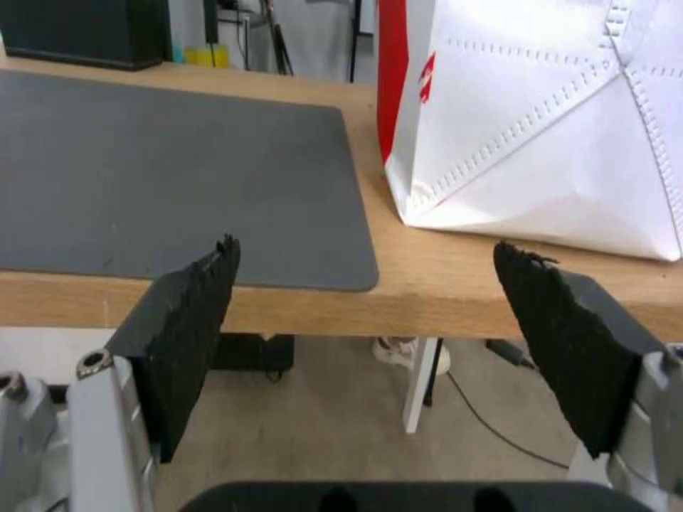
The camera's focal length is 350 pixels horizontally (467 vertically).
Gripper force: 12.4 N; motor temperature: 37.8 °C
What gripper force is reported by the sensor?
The reported gripper force is 12.4 N.
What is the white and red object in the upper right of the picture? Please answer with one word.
Bag
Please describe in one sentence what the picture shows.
The picture shows the two dark-padded fingers of a gripper in front of a wooden table, which holds a dark grey mat and a white bag with red markings.
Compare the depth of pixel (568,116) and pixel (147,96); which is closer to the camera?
pixel (568,116)
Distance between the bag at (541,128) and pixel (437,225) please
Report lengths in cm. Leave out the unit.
6.9
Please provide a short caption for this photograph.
Gripper facing a wooden tabletop
